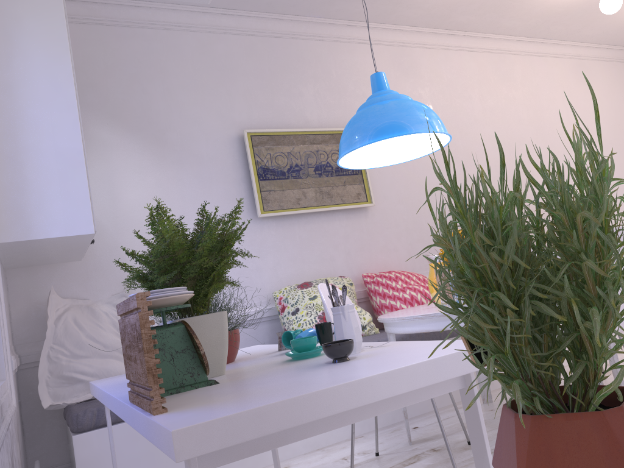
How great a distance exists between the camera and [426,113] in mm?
2466

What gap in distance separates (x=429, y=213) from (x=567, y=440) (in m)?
4.19

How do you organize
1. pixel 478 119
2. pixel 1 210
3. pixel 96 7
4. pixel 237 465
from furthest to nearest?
1. pixel 478 119
2. pixel 96 7
3. pixel 237 465
4. pixel 1 210

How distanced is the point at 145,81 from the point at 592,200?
11.9ft

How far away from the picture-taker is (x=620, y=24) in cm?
547

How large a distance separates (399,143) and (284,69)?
5.18 ft

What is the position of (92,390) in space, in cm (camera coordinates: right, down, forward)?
(-85, 60, 208)

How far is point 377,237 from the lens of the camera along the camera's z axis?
13.8ft

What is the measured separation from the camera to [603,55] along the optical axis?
6007 mm

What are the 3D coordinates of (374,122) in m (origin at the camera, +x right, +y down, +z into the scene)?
(0.28, -0.50, 2.43)

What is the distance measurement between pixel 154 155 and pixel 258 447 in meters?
2.84

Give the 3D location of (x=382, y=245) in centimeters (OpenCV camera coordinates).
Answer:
(55, 9, 420)

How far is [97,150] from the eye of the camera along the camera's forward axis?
337 centimetres

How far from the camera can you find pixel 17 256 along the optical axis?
102 inches

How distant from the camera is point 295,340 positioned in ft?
5.06

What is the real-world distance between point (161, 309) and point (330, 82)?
10.9 feet

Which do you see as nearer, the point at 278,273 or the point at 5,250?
the point at 5,250

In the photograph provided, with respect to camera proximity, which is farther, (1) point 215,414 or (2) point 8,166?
(2) point 8,166

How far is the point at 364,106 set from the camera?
2594 mm

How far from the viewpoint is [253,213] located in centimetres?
376

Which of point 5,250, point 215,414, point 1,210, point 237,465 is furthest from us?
point 237,465

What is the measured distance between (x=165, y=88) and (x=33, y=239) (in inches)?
67.8

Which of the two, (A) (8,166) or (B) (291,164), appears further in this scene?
(B) (291,164)
